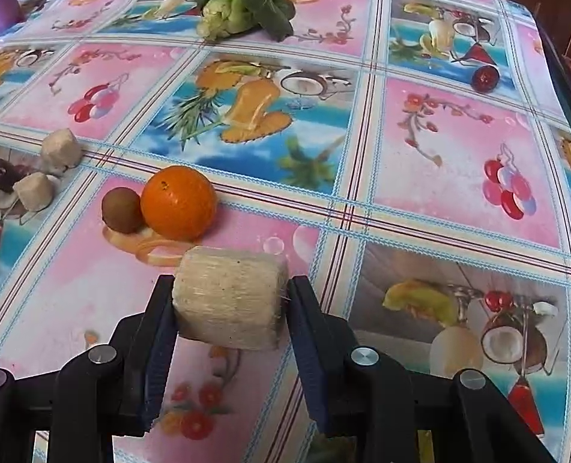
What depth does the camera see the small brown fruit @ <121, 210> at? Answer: Approximately 16.0 centimeters.
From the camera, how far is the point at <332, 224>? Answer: Approximately 18.1 centimeters.
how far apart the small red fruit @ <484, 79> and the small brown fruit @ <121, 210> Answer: Approximately 27.3 centimeters.
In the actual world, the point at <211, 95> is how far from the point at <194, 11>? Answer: Approximately 16.5 centimeters.
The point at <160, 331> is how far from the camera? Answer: Approximately 8.7 centimeters.
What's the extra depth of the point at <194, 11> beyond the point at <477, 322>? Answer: Approximately 17.2 centimeters.
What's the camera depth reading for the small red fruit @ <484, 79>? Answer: Approximately 24.4 centimeters.
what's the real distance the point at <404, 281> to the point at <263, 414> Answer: Approximately 8.5 centimeters.
